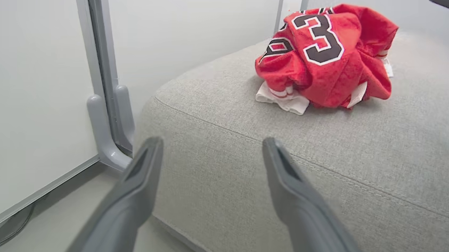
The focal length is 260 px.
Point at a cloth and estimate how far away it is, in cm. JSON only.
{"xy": [324, 55], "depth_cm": 29.3}
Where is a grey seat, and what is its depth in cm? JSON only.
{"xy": [414, 161], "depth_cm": 26.8}
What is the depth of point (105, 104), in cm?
65.6
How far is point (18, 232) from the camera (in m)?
0.56
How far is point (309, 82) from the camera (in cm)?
30.4
